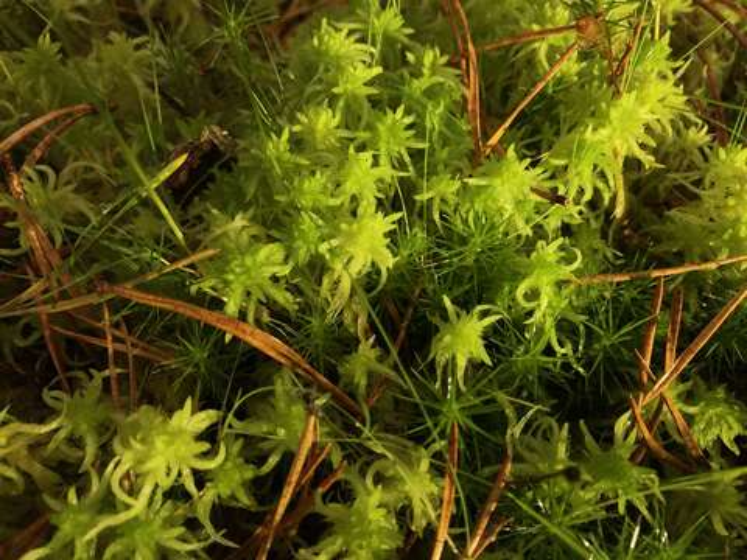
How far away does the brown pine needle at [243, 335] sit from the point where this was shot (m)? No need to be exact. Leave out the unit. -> 0.18
